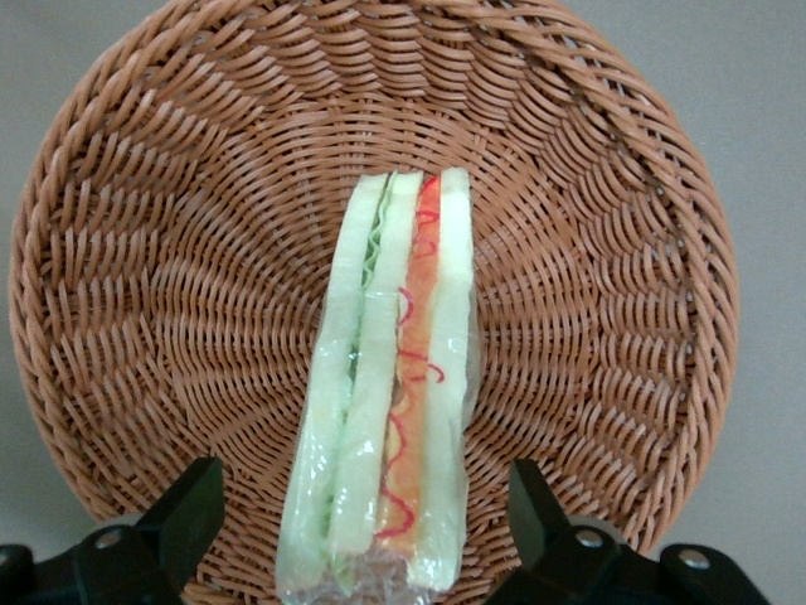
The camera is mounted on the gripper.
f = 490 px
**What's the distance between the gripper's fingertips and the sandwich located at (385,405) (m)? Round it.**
0.03

